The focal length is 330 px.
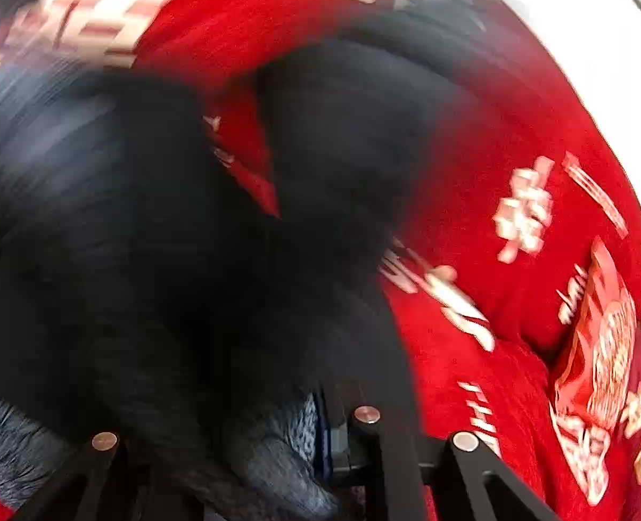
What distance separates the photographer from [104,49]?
15.25 inches

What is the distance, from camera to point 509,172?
472mm

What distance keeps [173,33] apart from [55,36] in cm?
25.5

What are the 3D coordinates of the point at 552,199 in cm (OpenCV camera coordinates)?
(44.1, -11.7, 49.7)

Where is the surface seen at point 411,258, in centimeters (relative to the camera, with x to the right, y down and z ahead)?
(15.2, -0.5, 53.6)

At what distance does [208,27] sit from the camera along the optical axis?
0.384 meters

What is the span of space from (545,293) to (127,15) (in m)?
0.933

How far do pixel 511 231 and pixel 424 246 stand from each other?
0.173 metres

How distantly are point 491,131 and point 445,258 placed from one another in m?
0.227

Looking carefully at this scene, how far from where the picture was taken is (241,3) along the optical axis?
0.371 meters

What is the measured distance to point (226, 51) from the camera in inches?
15.63

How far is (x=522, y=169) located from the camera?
1.544 ft

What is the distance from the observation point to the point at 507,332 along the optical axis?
588mm

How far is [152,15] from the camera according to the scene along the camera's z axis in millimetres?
373

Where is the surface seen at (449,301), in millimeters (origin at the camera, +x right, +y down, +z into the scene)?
(221, 68, 528)

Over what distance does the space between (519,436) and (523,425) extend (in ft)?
0.121

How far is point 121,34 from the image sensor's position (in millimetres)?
380
